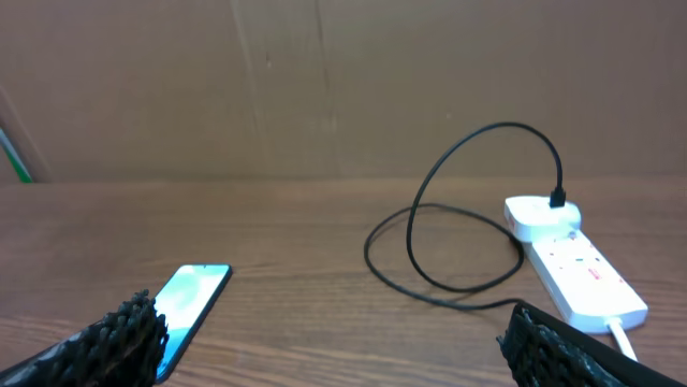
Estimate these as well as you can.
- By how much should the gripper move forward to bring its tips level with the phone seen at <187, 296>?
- 24.5 centimetres more.
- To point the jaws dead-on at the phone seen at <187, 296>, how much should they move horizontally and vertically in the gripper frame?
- Move the gripper 18.0 centimetres left and 20.7 centimetres down.
